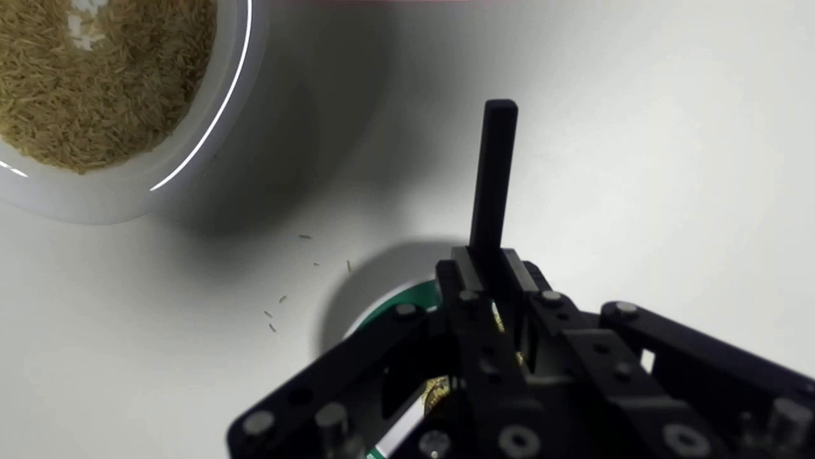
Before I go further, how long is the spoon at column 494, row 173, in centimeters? Around 5.5cm.
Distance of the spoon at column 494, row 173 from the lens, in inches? Around 6.2in.
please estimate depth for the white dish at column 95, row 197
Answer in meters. Around 0.264m.
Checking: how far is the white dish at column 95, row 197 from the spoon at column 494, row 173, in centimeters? Around 23.3cm.
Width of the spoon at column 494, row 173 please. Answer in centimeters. Around 1.1cm.
